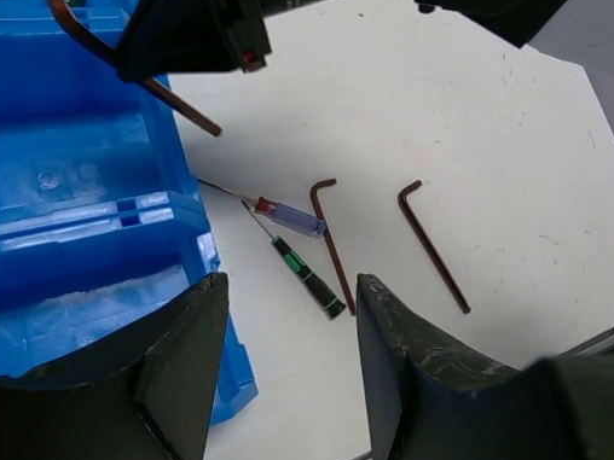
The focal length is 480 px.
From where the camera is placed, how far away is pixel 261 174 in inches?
19.39

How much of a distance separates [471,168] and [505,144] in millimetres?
78

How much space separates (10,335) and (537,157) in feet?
2.134

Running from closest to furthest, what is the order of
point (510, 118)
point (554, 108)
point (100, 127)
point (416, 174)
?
point (100, 127) < point (416, 174) < point (510, 118) < point (554, 108)

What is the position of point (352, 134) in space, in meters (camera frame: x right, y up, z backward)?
(0.052, 0.110, -0.548)

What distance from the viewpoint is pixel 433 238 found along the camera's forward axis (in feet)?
1.812

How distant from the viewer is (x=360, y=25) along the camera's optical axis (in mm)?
597

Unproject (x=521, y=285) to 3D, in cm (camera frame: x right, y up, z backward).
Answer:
(26.6, -6.9, -58.5)

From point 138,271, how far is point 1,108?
0.178m

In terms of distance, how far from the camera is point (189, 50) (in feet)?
0.985

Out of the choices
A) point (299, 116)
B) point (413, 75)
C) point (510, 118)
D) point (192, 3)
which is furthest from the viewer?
point (510, 118)

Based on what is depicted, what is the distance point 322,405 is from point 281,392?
0.043 meters

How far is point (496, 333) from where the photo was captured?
551 mm

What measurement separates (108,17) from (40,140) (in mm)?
134

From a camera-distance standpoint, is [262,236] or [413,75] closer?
[262,236]

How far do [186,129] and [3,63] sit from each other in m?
0.166

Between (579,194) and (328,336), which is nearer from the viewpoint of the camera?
(328,336)

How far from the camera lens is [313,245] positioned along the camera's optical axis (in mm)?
493

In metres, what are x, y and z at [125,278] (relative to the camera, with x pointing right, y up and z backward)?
(-0.159, -0.042, -0.415)

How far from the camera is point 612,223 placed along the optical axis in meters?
0.681

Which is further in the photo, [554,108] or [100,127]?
[554,108]

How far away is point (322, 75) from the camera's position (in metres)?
0.555

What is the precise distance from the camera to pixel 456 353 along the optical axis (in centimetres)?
8.4
